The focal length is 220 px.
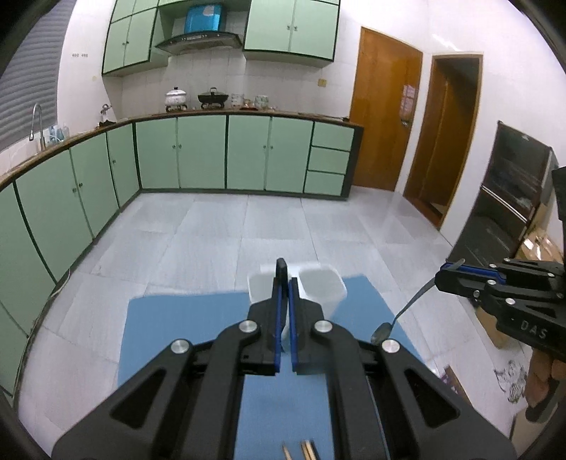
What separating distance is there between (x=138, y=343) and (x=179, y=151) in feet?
6.007

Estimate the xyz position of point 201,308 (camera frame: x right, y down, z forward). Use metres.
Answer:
(-0.169, 0.155, 0.399)

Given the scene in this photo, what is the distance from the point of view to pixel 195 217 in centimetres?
160.9

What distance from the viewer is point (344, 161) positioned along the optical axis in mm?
1898

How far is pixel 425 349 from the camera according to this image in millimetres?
826

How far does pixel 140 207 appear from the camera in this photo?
165.9cm

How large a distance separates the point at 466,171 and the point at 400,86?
50.81 inches

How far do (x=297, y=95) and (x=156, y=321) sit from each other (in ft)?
7.673

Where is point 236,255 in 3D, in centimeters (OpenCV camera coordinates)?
(-29.8, 14.2, 131.2)

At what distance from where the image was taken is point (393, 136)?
89.79 inches

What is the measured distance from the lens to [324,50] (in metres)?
1.367

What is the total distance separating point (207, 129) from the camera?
1643mm

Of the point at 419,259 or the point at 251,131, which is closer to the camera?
the point at 419,259

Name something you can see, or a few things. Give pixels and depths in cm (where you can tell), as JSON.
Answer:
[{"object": "white two-compartment holder", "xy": [324, 288], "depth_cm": 36.3}, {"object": "metal spoon", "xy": [407, 306]}, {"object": "blue mat", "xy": [177, 329], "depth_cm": 34.8}, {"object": "black spoon", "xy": [281, 271]}]

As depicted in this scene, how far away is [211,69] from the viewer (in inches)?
67.82

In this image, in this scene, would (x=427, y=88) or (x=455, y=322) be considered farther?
(x=427, y=88)

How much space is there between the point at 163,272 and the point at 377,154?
2.577m
